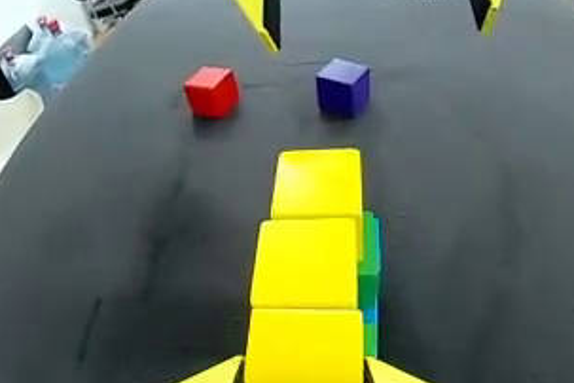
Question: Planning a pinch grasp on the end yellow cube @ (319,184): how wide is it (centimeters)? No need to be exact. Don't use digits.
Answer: three centimetres

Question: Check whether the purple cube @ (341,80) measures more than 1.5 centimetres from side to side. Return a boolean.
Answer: true

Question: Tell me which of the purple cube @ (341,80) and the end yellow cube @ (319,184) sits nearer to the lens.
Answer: the end yellow cube

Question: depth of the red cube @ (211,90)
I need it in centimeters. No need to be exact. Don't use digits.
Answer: twenty-nine centimetres

